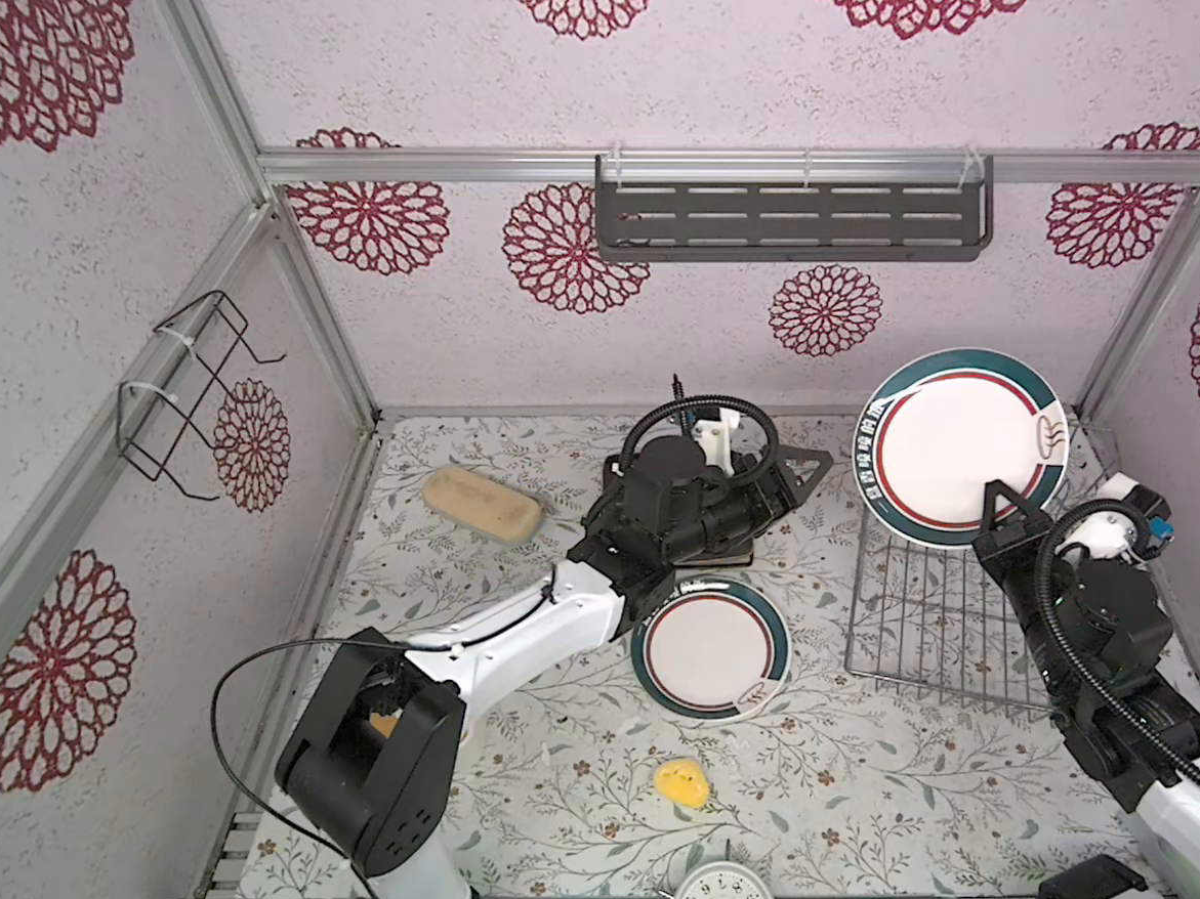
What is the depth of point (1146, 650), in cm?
53.5
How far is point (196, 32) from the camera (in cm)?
80.5
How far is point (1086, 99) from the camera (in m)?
0.90
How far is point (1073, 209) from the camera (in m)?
1.02
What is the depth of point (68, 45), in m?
0.67
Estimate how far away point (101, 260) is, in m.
0.72
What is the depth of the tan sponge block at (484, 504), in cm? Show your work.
Physical span ≈ 18.8 cm
Edge pixels: (422, 483), (545, 524)
Apparent span = √((545 - 422)² + (524 - 483)²) = 130 px
Focal length ≈ 760 px
Depth = focal length · physical span / apparent span = 760 · 18.8 / 130 = 109.9 cm
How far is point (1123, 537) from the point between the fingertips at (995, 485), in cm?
12.7
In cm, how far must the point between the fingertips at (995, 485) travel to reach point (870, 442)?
12.8
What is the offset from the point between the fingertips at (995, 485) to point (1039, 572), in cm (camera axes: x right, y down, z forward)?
-3.6, 6.3, -17.4
